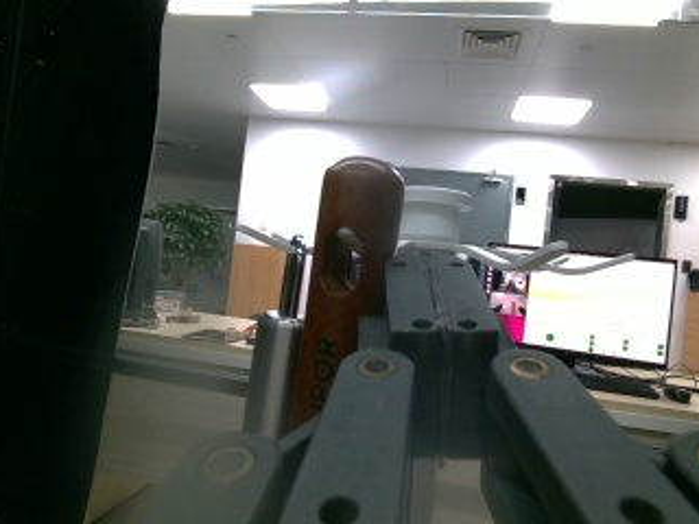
(1) Now determine: the point at (x=534, y=79) or the point at (x=628, y=145), which is farther from the camera?
Solution: the point at (x=628, y=145)
(2) Quick one: depth of the point at (x=44, y=324)?
Solution: 1.33 m
(3) Nearer to camera: the point at (x=545, y=75), or the point at (x=57, y=496)?
Solution: the point at (x=57, y=496)
(4) Could you tell me how far apart the point at (x=44, y=324) and the point at (x=628, y=145) really are?
Solution: 4.90 m
(5) So how far away from us is the point at (x=341, y=64) in this picture?
Solution: 3.85 m
(6) What depth does the camera see the point at (x=306, y=86) at?
Solution: 4.29 m
